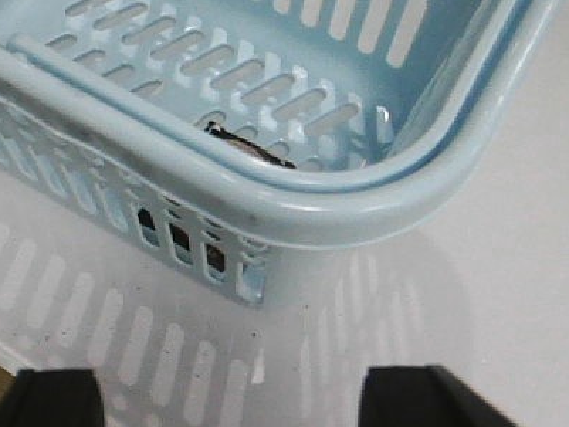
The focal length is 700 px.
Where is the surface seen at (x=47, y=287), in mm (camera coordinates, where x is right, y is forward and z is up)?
(-129, 370, -40)

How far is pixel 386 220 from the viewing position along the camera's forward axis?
0.203 m

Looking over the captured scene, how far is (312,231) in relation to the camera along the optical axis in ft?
0.655

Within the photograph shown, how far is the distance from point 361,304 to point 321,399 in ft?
0.187

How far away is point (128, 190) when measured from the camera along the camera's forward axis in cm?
30.3

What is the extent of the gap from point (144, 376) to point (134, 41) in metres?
0.214

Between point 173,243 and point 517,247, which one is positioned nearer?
point 173,243

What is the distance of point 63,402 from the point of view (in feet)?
0.321

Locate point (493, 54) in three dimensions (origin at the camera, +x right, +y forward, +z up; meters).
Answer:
(0.065, 0.229, 0.050)

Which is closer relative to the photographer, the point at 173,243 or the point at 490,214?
the point at 173,243

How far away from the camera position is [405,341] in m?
0.379

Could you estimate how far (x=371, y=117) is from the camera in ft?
1.421

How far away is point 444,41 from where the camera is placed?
0.382 meters

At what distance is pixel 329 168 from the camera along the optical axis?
413mm

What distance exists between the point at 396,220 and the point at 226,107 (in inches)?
9.40

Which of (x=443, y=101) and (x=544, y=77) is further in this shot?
(x=544, y=77)

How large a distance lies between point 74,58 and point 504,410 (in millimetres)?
318

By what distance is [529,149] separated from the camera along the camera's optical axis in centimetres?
44.3

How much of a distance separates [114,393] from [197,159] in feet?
0.652

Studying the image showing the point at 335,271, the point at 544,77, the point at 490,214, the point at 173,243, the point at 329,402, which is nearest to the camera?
the point at 173,243

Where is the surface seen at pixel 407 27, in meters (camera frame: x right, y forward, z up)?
(0.067, 0.400, 0.103)

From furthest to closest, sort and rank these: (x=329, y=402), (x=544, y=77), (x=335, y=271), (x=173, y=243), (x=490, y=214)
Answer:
(x=544, y=77) → (x=490, y=214) → (x=335, y=271) → (x=329, y=402) → (x=173, y=243)

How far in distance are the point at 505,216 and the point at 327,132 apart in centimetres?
11.3
